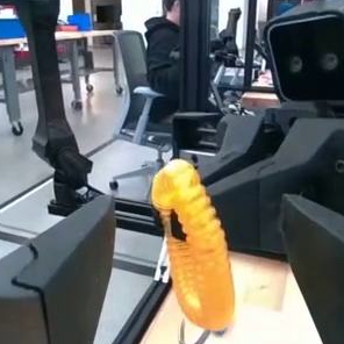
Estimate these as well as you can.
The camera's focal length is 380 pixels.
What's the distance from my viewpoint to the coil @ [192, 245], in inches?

4.9 in.

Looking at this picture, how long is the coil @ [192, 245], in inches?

2.3 in.

